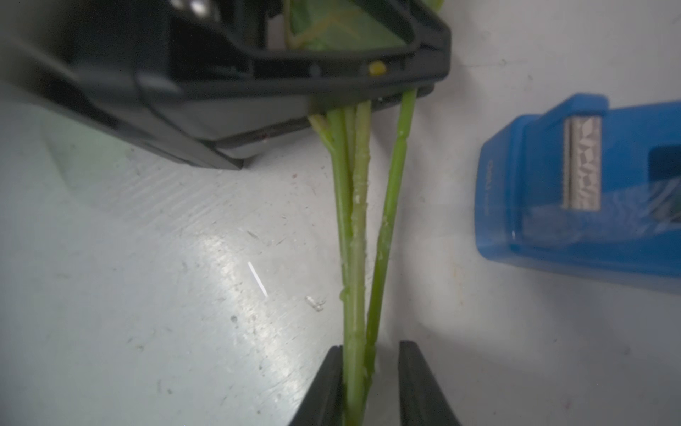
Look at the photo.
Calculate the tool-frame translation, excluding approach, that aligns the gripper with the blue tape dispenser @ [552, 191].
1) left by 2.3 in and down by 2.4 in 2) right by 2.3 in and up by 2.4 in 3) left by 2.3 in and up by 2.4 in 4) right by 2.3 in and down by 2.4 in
2)
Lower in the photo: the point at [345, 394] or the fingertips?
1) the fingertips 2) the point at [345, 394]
2)
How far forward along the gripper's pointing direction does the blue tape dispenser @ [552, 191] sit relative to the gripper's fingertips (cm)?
0.9 cm
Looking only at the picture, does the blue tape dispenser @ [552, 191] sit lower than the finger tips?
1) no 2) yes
1)
